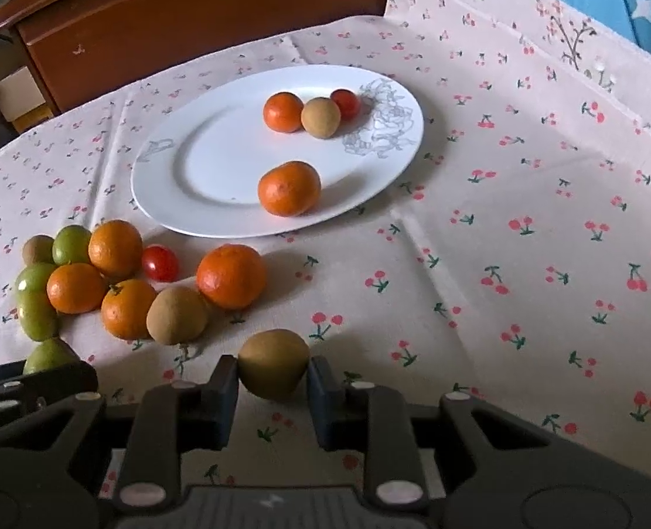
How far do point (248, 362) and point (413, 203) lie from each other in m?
0.138

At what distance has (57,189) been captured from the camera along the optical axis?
1.065 feet

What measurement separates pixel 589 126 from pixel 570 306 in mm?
139

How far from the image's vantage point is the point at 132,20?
38.5 centimetres

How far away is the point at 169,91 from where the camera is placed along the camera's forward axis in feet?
1.303

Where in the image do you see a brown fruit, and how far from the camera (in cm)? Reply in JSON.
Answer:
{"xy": [275, 364], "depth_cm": 13.9}

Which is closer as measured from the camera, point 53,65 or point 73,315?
point 73,315

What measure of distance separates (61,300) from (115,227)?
52 millimetres

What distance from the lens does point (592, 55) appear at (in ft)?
0.694

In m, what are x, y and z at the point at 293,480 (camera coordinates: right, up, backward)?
(-0.010, -0.079, -0.146)

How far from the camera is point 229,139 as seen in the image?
0.305 meters

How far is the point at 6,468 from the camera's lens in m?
0.050

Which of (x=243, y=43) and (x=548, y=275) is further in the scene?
(x=243, y=43)

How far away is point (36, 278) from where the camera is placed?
0.715ft

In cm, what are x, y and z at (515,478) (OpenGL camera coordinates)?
(3.1, -3.3, -5.9)

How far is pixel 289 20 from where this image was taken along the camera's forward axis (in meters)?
0.431

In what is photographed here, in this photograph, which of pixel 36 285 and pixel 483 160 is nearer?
pixel 36 285
